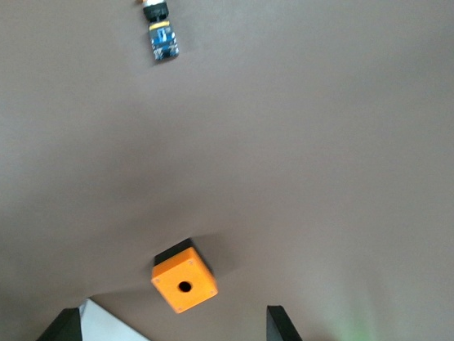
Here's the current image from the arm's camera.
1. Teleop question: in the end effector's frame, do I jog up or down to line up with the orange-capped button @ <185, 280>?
Down.
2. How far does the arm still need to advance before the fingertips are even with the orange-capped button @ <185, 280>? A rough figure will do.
12 in.
